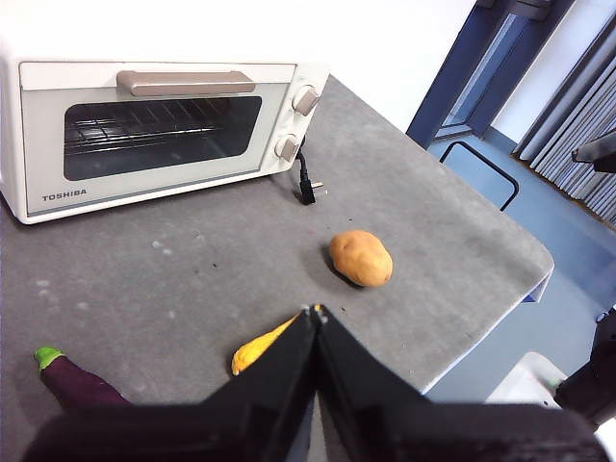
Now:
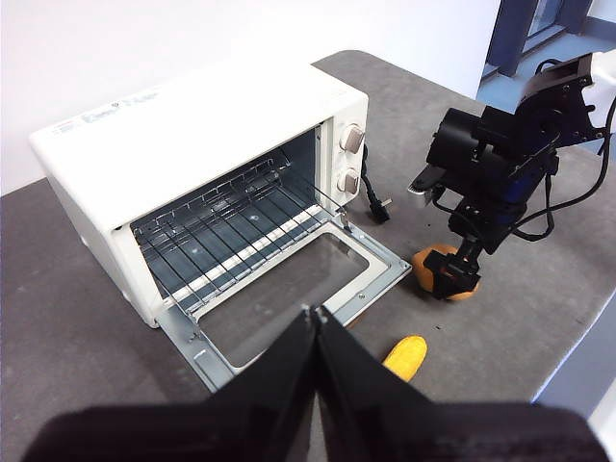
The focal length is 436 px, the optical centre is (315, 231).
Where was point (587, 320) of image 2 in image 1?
[476, 337]
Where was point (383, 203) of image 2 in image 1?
[313, 184]
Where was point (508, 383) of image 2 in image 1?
[401, 374]
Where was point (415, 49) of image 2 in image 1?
[358, 86]
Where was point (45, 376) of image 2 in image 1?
out of view
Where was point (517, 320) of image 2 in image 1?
[416, 321]
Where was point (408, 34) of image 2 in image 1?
[356, 68]
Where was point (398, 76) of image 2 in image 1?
[344, 93]
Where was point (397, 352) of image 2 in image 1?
hidden
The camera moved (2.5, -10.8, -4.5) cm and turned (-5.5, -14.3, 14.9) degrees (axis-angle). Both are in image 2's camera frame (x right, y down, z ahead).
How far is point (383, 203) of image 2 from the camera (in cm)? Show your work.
In image 1: (313, 184)
Lens distortion: small
Without the rotation = (313, 184) rotated by (5.5, 14.3, -14.9) degrees = (405, 127)
Disparity in y = 127 − 203 = -76 px
Pixels from centre = 127 − 231 = -104 px
Depth = (focal length × move down − pixels from centre × move ahead) / disparity = (436 × (-10.8) − (-104) × (-4.5)) / (-76) = (-4708.8 − 468) / (-76) = -5176.8 / (-76) = 68.1 cm
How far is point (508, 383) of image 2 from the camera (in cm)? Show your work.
In image 1: (401, 374)
Lens distortion: small
Without the rotation = (401, 374) rotated by (5.5, 14.3, -14.9) degrees = (550, 297)
Disparity in y = 297 − 383 = -86 px
Pixels from centre = 297 − 231 = 66 px
Depth = (focal length × move down − pixels from centre × move ahead) / disparity = (436 × (-10.8) − 66 × (-4.5)) / (-86) = (-4708.8 − (-297)) / (-86) = -4411.8 / (-86) = 51.3 cm
